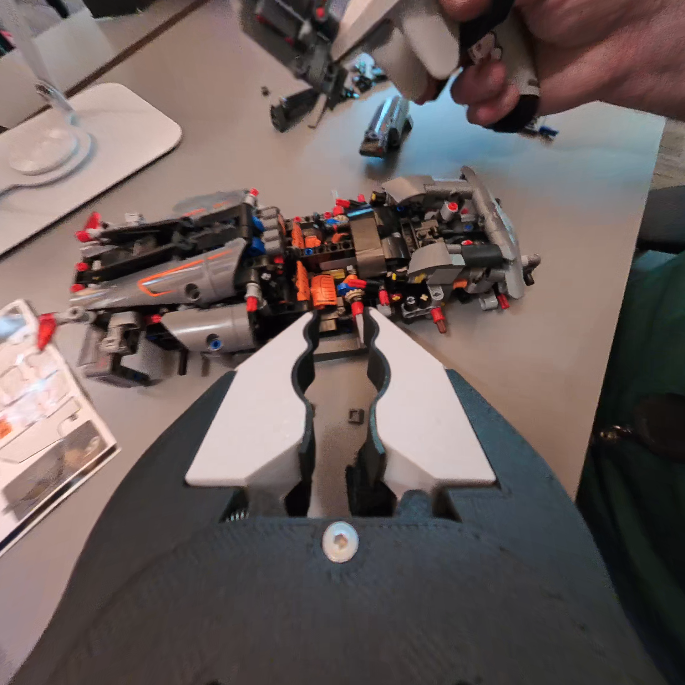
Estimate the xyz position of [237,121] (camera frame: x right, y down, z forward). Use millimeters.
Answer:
(-108, -227, 295)

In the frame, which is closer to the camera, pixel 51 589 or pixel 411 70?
pixel 51 589

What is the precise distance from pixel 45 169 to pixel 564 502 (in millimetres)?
429

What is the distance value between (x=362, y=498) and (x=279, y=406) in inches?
4.10

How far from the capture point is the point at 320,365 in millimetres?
187

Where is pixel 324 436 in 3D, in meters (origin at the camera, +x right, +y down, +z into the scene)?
(-0.011, 0.056, 0.170)

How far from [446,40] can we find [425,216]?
0.097 meters

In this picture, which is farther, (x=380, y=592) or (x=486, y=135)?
(x=486, y=135)

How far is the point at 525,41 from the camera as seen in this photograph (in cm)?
18.9

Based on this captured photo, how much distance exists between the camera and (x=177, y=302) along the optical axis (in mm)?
153

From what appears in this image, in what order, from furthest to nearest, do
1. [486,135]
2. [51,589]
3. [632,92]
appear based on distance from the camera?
1. [486,135]
2. [632,92]
3. [51,589]

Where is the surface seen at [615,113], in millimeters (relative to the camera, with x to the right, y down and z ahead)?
(249, -208, 262)

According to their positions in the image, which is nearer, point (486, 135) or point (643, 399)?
point (643, 399)

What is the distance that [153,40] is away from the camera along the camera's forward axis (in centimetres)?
37.5

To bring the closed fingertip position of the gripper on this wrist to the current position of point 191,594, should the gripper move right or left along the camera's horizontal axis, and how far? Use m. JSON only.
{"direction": "left", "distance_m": 0.023}

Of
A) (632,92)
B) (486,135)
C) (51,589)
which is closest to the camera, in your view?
(51,589)

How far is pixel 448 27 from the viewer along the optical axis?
0.543 ft

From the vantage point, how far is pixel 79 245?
24.1 cm

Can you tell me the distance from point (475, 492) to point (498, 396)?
0.130 m

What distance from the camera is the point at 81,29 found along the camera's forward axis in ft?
1.317

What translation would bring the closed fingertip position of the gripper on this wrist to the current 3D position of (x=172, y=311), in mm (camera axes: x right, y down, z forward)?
(-94, -2, 7)

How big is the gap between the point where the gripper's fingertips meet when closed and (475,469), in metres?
0.102

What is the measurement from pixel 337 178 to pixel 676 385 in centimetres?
26.6

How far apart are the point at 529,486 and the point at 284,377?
0.223 feet

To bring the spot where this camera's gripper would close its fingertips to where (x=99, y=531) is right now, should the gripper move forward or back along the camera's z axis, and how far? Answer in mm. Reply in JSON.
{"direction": "back", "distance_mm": 97}

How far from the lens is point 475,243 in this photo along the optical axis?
0.176m

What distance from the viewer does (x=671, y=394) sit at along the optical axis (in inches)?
5.89
